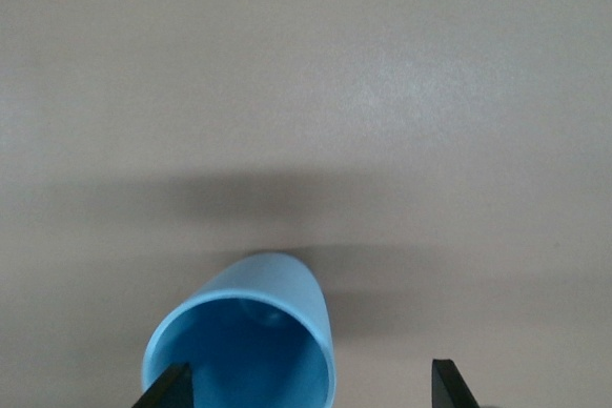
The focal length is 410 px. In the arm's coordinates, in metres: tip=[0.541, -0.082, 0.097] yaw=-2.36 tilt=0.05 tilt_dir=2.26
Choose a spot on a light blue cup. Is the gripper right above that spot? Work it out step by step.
Light blue cup: pixel (253, 337)
Where the gripper would land: (320, 300)
Error right in the picture ≈ -0.040 m
Error up in the picture ≈ -0.023 m
Picture right, in the arm's axes = (cos(yaw), sin(yaw)) = (cos(-2.36), sin(-2.36)) = (-0.710, -0.704)
Picture up, in the arm's axes = (-sin(yaw), cos(yaw)) = (0.704, -0.710)
Move = error right × picture right + error up × picture up = -0.040 × (-0.710, -0.704) + (-0.023) × (0.704, -0.710) = (0.012, 0.044) m
Goal = tip + move = (0.541, -0.082) + (0.012, 0.044) = (0.553, -0.038) m
Distance to move = √(0.012² + 0.044²) = 0.046 m
Lined up (within 0.02 m)? 0.046 ≥ 0.02, so no
